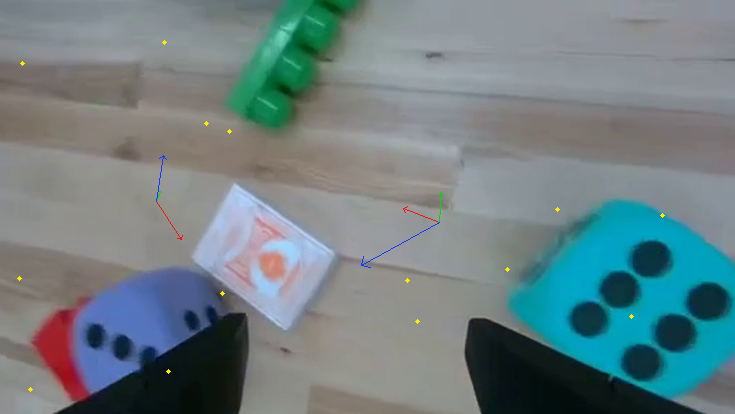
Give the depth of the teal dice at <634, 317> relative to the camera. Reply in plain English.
Looks like 0.209 meters.
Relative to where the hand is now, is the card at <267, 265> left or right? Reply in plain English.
From what I can see, left.
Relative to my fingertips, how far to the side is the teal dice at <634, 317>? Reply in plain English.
Roughly 0.135 meters right.
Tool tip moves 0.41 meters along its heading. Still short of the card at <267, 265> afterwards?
no
